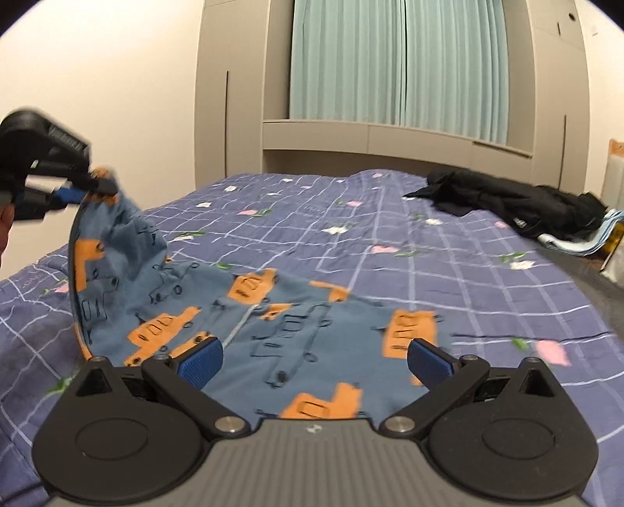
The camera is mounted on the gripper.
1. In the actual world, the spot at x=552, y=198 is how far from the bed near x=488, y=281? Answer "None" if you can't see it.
71.5 centimetres.
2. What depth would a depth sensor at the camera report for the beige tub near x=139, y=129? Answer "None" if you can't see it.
None
